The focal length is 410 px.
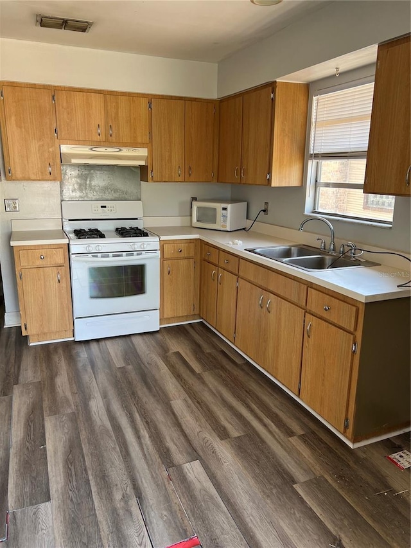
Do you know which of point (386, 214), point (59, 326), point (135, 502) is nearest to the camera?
point (135, 502)

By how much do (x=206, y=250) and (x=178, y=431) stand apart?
1.85 meters

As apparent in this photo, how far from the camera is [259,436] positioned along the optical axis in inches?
96.3

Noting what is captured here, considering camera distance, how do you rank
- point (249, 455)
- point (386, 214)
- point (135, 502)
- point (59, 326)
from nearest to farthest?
1. point (135, 502)
2. point (249, 455)
3. point (386, 214)
4. point (59, 326)

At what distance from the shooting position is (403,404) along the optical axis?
2.41 m

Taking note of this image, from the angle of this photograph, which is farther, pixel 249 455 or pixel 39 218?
pixel 39 218

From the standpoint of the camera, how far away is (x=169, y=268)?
393cm

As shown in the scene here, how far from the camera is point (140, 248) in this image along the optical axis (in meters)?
3.71

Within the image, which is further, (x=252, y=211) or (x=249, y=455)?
(x=252, y=211)

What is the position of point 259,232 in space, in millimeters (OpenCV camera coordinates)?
(544, -418, 4090)

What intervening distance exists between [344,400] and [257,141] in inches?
89.2

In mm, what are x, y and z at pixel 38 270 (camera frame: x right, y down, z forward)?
(-1406, -33, 3445)

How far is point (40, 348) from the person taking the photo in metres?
3.57

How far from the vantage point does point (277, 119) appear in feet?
10.8

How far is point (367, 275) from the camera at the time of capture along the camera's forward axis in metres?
2.43

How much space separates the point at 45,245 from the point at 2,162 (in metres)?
0.94

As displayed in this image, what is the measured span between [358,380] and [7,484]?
188cm

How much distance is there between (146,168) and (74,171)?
692 millimetres

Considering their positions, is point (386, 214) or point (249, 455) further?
point (386, 214)

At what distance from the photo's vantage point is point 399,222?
2.60 metres

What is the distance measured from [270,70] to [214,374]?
8.02 ft

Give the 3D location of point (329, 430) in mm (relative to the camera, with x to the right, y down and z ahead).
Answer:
(764, 959, 2510)

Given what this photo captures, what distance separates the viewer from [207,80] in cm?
414
